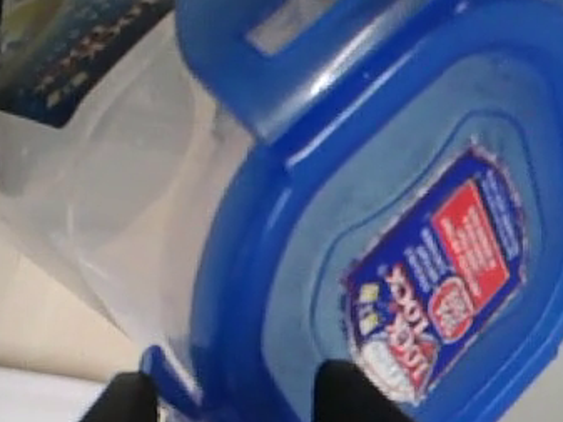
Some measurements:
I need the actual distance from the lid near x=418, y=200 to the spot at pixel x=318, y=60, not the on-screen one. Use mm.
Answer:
29
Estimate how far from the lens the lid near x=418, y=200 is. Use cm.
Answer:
11.9
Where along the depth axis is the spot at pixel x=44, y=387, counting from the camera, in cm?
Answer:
29.7
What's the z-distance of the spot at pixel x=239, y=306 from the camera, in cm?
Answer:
10.4
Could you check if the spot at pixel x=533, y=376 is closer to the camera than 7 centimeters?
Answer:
No.
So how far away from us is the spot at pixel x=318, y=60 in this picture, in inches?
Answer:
4.0
